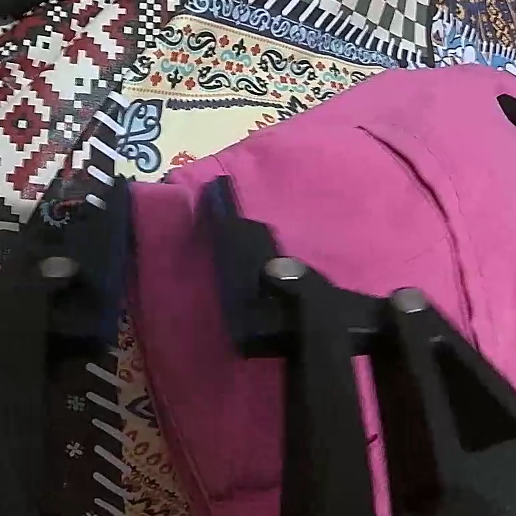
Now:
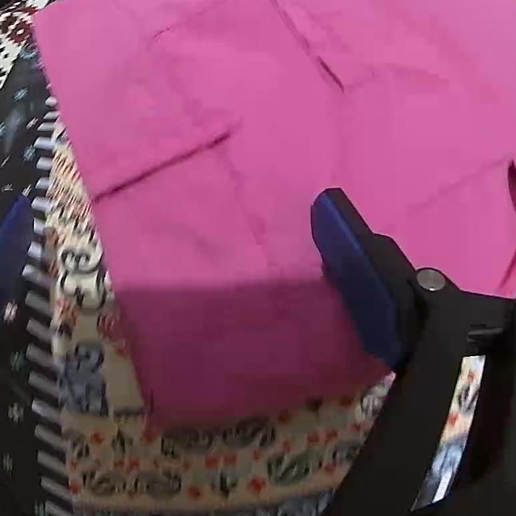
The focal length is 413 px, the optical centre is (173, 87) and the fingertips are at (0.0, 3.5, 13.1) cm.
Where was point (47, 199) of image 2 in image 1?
[123, 487]
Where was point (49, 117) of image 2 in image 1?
[109, 365]
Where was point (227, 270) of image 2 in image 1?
out of view
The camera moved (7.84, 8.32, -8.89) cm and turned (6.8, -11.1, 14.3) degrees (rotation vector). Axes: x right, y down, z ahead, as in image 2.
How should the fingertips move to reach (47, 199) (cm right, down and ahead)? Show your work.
Same point in image 1: (123, 487)
Lens distortion: too large to triangulate
Depth ≈ 15.1 cm
Right of the camera ≈ -4.9 cm
Down from the camera ≈ 4.4 cm
Offset = (right, down, depth) - fingertips = (-4.9, 4.4, 15.1) - (0.0, 3.5, 13.1) = (-4.9, 0.9, 2.0) cm
Between the fingers? no
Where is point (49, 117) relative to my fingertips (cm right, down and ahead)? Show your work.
Same point in image 1: (109, 365)
Lens distortion: too large to triangulate
Depth ≈ 18.2 cm
Right of the camera ≈ -5.6 cm
Down from the camera ≈ 1.4 cm
Offset = (right, down, depth) - fingertips = (-5.6, 1.4, 18.2) - (0.0, 3.5, 13.1) = (-5.6, -2.1, 5.1) cm
Between the fingers? no
